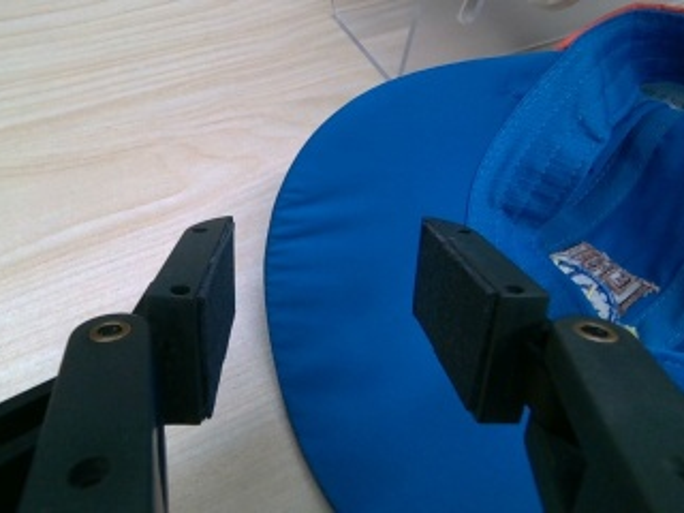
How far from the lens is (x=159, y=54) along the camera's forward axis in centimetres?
21.1

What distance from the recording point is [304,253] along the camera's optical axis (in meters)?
0.142

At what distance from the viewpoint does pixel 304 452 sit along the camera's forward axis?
0.128 meters

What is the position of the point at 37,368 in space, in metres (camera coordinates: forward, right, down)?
(0.131, -0.092, 0.034)

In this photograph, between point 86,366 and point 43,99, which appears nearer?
point 86,366

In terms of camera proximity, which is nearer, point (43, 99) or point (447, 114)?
point (447, 114)

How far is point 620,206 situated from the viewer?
17.9 centimetres

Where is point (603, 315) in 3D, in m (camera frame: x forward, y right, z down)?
(0.160, 0.085, 0.019)

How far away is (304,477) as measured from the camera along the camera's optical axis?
12.7 cm

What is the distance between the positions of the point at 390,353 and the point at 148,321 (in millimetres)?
86

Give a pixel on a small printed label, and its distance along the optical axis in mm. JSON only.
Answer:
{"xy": [605, 276], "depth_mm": 168}

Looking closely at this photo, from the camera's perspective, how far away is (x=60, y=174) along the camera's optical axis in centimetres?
16.9

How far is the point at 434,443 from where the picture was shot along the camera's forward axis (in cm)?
13.4

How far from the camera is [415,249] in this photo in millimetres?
154

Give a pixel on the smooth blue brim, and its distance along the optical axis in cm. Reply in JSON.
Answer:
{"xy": [358, 321], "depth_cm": 14.4}

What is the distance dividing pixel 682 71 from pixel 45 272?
248 millimetres

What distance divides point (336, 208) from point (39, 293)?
0.332ft

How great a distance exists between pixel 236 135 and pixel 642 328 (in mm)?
160
